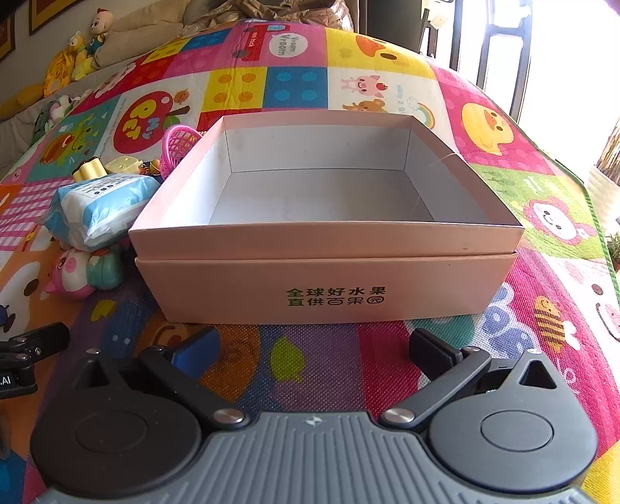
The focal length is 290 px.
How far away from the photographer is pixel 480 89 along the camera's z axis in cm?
43.2

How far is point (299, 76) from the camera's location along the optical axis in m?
0.397

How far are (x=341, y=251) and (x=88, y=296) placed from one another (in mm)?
190

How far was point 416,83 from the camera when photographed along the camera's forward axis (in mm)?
402

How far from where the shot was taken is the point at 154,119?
0.379m

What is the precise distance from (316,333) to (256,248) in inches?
2.56

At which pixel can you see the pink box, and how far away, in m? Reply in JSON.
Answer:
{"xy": [329, 287], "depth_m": 0.127}

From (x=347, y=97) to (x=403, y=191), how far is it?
9.44 inches

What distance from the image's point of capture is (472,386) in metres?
0.072

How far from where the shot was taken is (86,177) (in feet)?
0.770

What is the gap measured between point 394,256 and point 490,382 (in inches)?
2.47

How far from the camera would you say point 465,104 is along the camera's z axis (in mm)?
404

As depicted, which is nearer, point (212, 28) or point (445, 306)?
point (445, 306)

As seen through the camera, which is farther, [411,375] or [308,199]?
[308,199]

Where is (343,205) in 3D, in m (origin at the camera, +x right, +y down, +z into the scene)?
(0.025, -0.049, 0.238)

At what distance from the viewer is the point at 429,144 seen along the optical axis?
0.692 ft

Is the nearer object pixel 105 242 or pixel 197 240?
pixel 197 240

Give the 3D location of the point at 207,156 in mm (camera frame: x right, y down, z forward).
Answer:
(-84, -85, 208)
